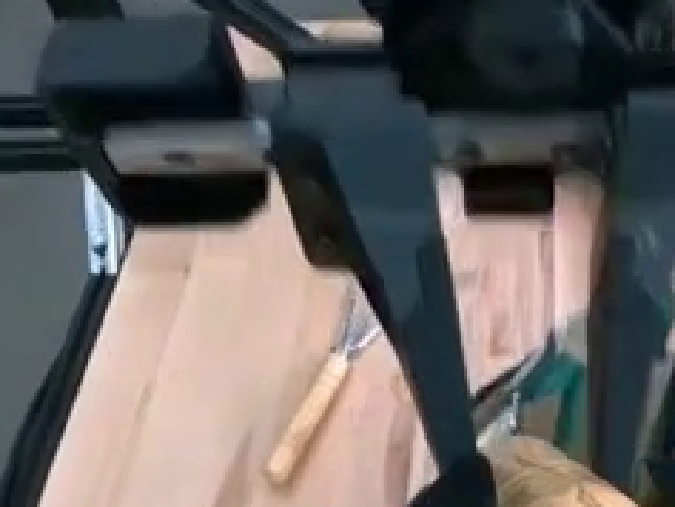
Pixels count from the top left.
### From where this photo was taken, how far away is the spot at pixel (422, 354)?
Roughly 16.4cm.

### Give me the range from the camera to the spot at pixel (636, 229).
Somewhere near 16.6cm.

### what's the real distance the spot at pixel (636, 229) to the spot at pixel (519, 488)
Just about 8.5cm.

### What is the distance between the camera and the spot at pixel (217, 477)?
Close to 57.8cm.

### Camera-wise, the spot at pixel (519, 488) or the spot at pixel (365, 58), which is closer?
I'd say the spot at pixel (519, 488).

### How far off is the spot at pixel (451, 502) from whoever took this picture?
I'd say 8.8cm.

